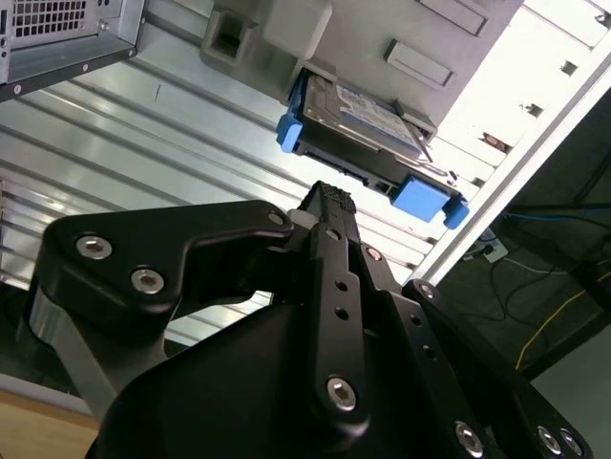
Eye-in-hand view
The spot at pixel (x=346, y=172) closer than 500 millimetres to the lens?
Yes.
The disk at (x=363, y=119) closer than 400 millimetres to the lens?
Yes.
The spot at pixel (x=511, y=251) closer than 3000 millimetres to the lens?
Yes.
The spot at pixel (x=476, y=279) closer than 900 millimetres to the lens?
No.
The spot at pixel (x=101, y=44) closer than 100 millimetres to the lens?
No.
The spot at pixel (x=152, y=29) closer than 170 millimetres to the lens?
No.
